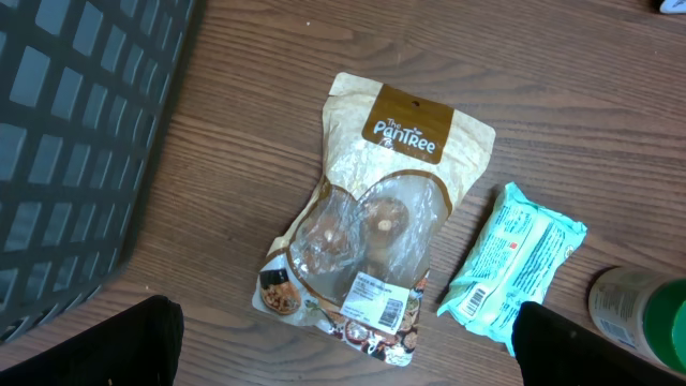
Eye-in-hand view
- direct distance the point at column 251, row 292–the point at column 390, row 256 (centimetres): 13.2
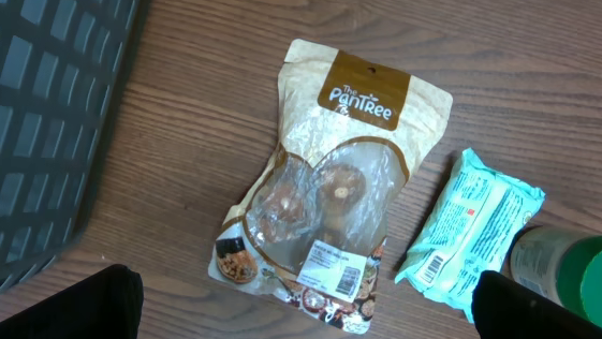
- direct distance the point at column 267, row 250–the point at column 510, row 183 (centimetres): 20.5
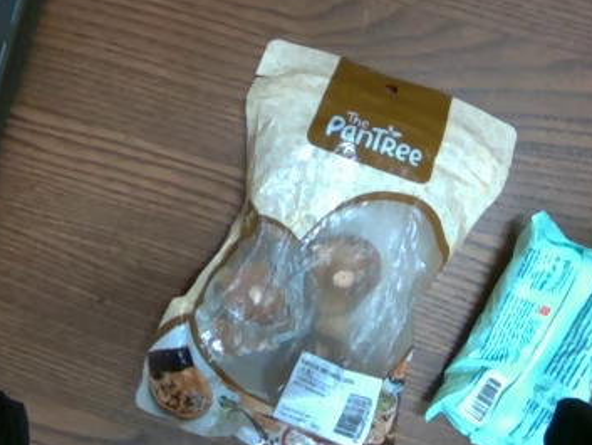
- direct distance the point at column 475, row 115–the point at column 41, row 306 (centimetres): 27.6
